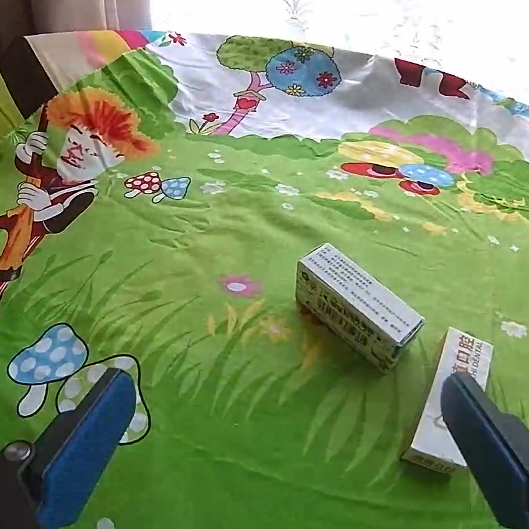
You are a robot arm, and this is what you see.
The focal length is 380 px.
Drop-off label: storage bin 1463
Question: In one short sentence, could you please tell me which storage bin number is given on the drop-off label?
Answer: The label gives storage bin 1463.

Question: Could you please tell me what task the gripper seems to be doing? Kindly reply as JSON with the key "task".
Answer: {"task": "reaching towards small boxes, probably to pick one up"}

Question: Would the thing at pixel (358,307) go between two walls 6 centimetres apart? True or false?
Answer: true

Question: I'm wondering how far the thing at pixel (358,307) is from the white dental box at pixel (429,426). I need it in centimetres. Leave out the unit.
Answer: 6.9

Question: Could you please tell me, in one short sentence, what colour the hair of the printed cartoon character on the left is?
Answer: The cartoon character's hair is orange.

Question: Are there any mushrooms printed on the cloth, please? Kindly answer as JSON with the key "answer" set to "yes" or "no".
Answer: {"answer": "yes"}

